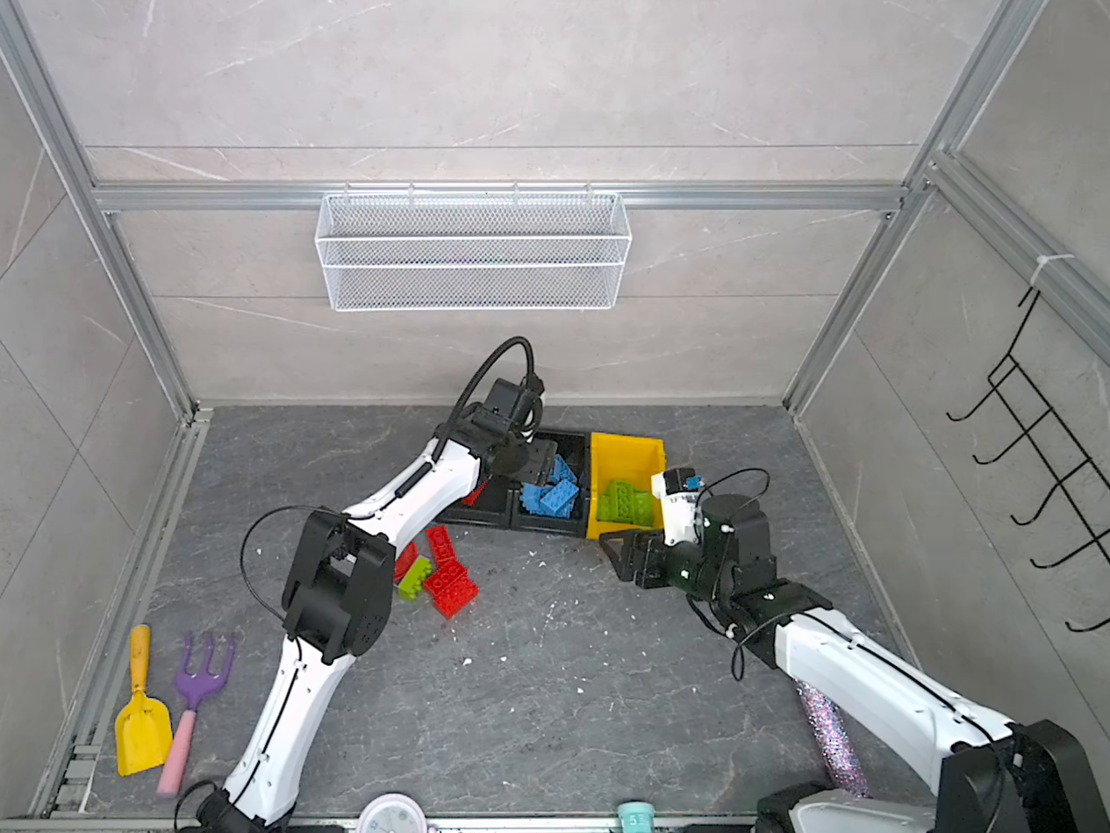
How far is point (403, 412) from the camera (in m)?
1.23
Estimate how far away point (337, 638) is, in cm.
60.8
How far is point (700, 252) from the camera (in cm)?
102.4
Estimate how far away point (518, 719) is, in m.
0.86
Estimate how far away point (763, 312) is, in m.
1.11
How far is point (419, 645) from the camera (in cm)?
92.5
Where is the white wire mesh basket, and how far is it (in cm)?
(368, 247), 91.9 cm
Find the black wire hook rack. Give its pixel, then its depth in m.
(1084, 484), 0.706 m
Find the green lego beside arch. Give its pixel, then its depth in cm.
(418, 572), 97.1 cm
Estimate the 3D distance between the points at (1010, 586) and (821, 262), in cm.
54.8
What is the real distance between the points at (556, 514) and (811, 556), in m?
0.41
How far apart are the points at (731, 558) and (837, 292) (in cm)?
68.4
